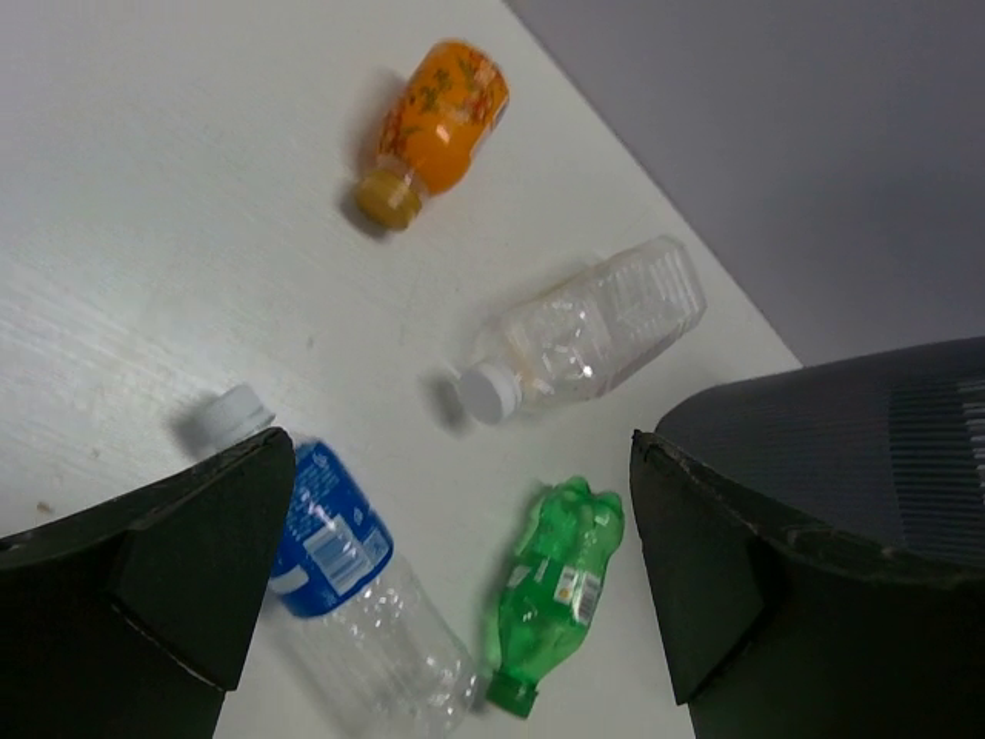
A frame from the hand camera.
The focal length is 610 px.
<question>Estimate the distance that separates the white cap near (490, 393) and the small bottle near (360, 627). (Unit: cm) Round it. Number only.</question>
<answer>15</answer>
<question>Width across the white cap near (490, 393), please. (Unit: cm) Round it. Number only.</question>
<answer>4</answer>
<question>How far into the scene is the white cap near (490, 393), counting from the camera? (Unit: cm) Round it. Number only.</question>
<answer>38</answer>
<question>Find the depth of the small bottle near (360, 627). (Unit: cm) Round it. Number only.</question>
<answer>30</answer>
